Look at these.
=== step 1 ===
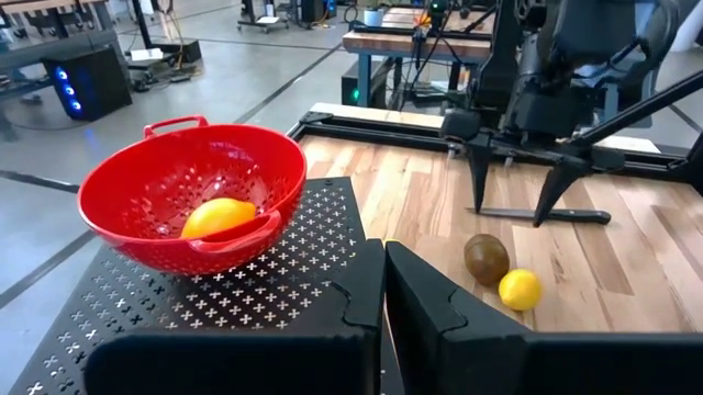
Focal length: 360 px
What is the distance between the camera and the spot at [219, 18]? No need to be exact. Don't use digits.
Five hundred ninety-five centimetres.
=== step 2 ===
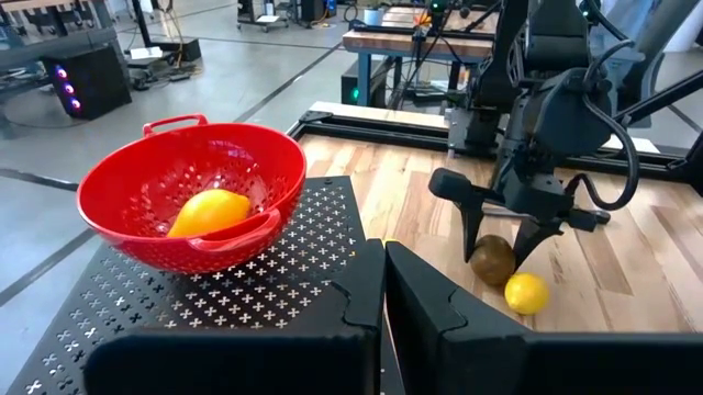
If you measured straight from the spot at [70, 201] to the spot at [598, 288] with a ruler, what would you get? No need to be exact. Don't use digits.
Two hundred fifty-four centimetres.
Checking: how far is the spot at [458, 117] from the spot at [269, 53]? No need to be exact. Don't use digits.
Four hundred fifty-six centimetres.
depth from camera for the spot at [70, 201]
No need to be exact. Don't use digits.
Two hundred six centimetres.
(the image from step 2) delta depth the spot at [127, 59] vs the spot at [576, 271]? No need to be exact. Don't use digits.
Three hundred thirty-four centimetres.
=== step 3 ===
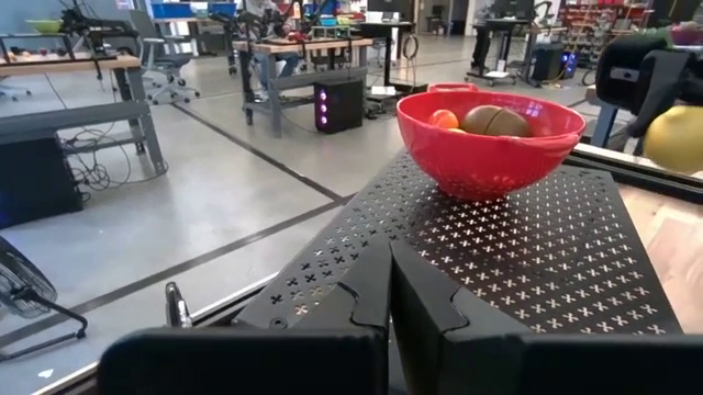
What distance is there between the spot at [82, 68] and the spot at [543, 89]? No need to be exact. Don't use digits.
Five hundred sixteen centimetres.
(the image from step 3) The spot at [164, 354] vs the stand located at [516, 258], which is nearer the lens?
The spot at [164, 354].
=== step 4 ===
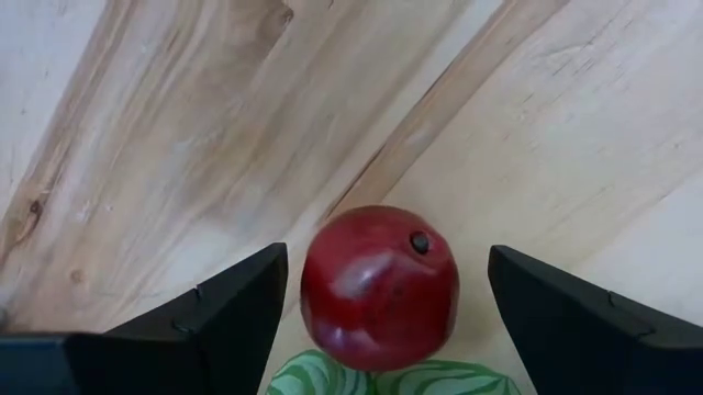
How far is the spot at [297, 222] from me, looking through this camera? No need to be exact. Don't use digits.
Thirteen centimetres.
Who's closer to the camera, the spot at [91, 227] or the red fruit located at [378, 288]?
The red fruit located at [378, 288].
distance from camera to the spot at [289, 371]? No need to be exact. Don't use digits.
Thirteen centimetres.
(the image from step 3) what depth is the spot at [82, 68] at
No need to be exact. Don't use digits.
Two hundred nineteen centimetres.
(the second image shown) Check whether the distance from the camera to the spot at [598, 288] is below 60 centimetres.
Yes.
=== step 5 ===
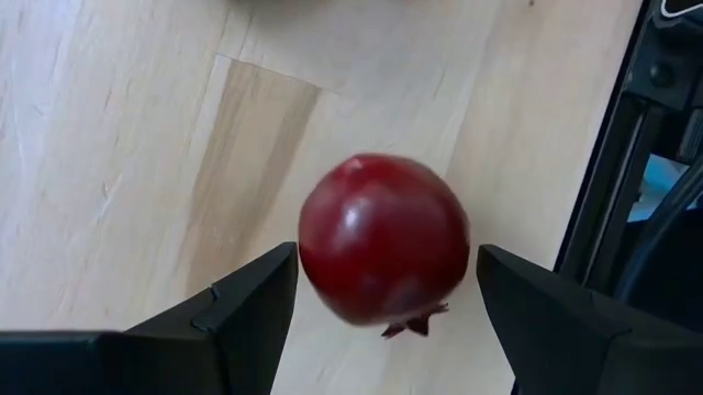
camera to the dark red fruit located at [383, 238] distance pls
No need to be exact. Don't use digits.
Nine centimetres.
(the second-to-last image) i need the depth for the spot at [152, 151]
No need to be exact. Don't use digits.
Eleven centimetres.
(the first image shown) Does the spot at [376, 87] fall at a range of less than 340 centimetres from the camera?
Yes.
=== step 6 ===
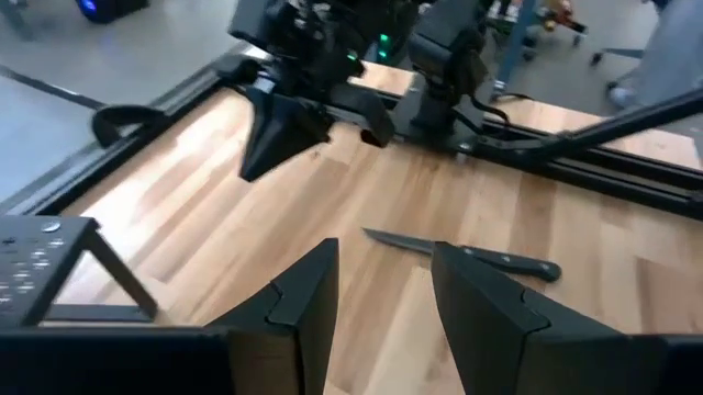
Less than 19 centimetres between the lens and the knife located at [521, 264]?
No.
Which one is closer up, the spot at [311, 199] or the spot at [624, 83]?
The spot at [311, 199].
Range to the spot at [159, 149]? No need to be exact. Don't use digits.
Fifty-one centimetres.
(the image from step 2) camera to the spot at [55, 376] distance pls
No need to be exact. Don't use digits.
Twenty centimetres.
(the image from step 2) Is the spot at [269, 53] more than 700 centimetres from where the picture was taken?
No.
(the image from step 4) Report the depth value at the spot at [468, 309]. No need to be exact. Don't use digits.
Fourteen centimetres.
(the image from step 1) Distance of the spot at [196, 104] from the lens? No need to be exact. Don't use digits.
Three hundred twenty-nine centimetres.
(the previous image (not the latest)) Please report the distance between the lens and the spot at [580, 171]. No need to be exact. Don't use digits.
Thirteen centimetres.
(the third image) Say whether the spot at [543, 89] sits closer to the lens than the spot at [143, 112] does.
No.
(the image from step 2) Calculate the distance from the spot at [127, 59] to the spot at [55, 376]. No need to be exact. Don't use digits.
Four hundred fifty-five centimetres.
